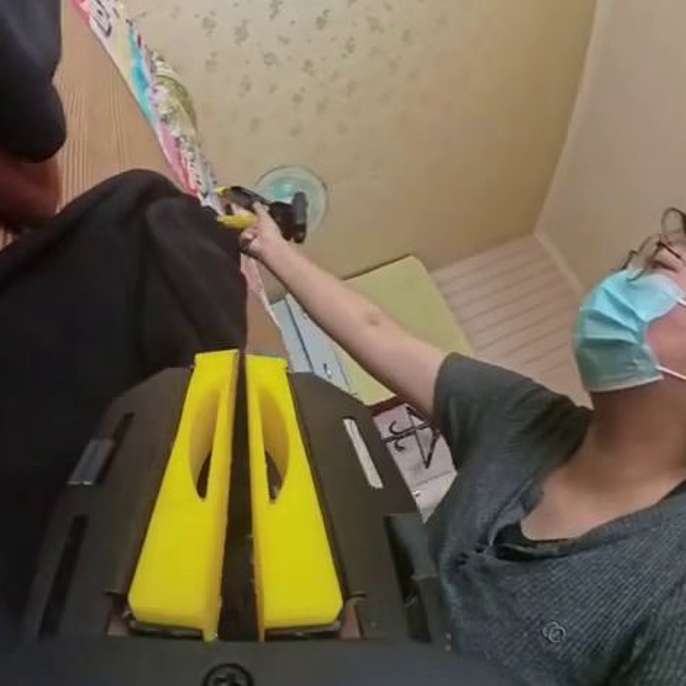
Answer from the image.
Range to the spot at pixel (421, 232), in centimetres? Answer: 303.0cm, roughly.
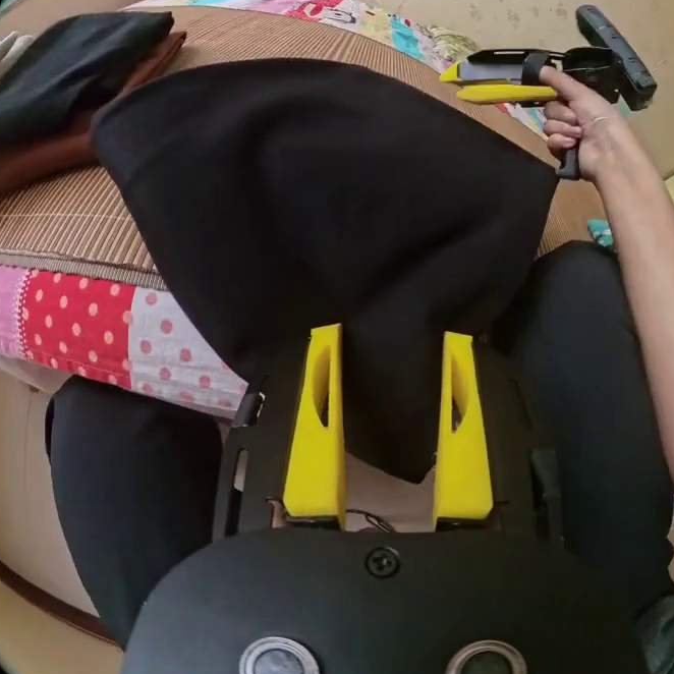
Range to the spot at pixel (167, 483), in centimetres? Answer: 16.9cm, roughly.
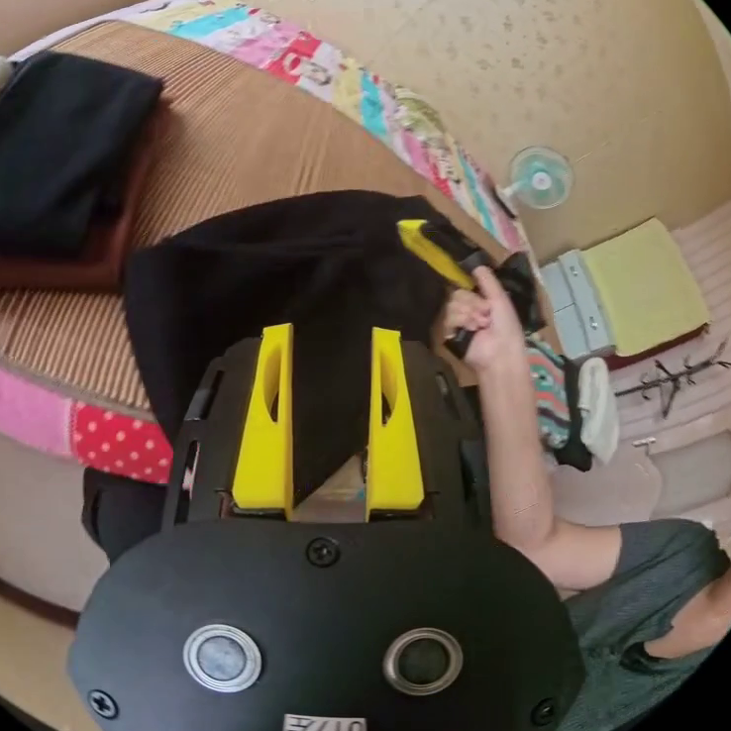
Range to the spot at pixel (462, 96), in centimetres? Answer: 95.4cm, roughly.
